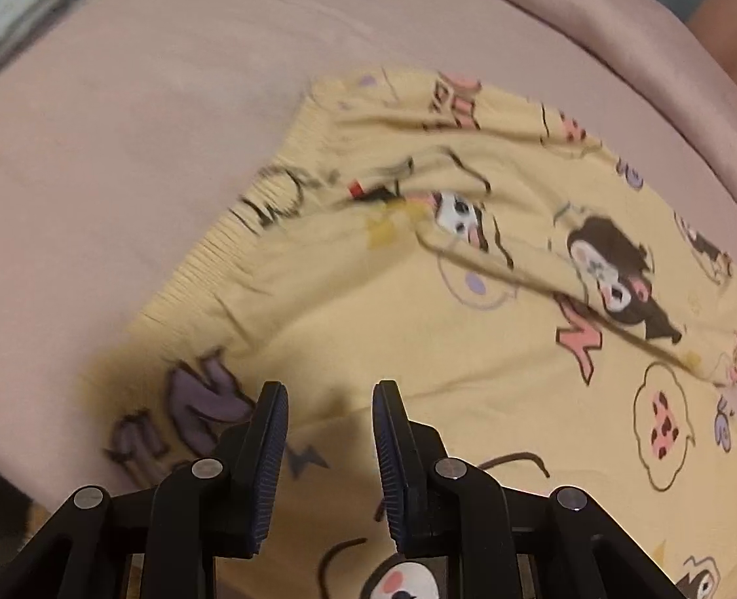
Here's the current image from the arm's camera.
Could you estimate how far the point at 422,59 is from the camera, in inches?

11.2

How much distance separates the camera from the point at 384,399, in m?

0.109

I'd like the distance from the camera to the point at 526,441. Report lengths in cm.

18.0

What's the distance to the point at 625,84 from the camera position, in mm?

451

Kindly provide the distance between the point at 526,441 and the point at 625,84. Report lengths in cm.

56.4

